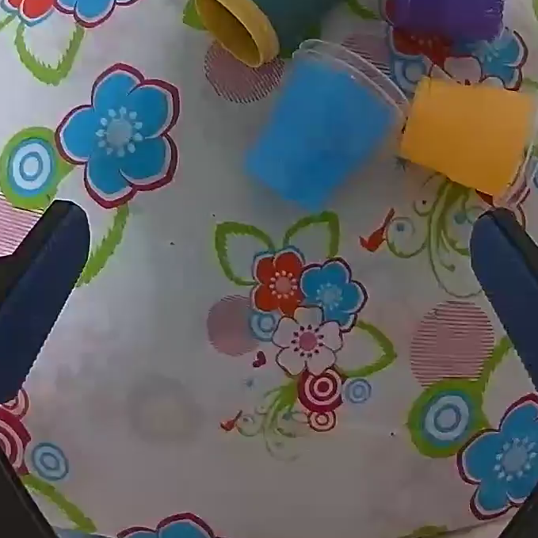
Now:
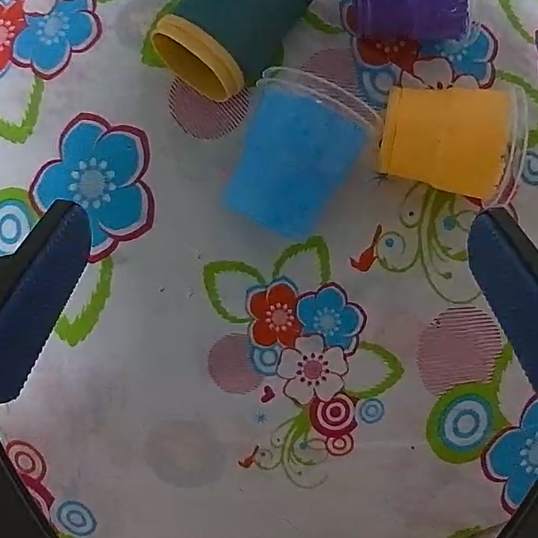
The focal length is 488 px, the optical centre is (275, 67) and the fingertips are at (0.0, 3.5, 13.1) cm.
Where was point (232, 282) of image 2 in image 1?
[242, 245]
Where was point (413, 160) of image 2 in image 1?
[433, 149]
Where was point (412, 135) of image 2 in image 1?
[435, 125]
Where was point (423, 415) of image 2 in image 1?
[408, 403]
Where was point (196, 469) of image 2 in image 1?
[176, 427]
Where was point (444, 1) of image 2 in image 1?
[481, 1]
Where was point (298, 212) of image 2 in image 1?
[315, 185]
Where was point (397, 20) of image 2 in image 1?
[433, 14]
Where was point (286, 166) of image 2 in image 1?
[310, 139]
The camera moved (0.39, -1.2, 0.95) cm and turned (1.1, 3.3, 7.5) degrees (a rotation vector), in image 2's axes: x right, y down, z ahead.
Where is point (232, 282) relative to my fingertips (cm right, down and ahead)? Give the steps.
Same point in image 1: (242, 245)
Lens distortion: too large to triangulate
Depth ≈ 26.9 cm
Right of the camera ≈ -2.6 cm
Down from the camera ≈ 12.7 cm
Offset = (right, down, depth) − fingertips = (-2.6, 12.7, 26.9) − (0.0, 3.5, 13.1) = (-2.6, 9.2, 13.8) cm
Between the fingers? no
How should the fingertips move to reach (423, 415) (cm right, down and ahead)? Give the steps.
Same point in image 1: (408, 403)
Lens distortion: too large to triangulate
Depth ≈ 23.0 cm
Right of the camera ≈ 8.9 cm
Down from the camera ≈ 21.0 cm
Offset = (right, down, depth) − fingertips = (8.9, 21.0, 23.0) − (0.0, 3.5, 13.1) = (8.9, 17.5, 9.9) cm
Between the fingers? no
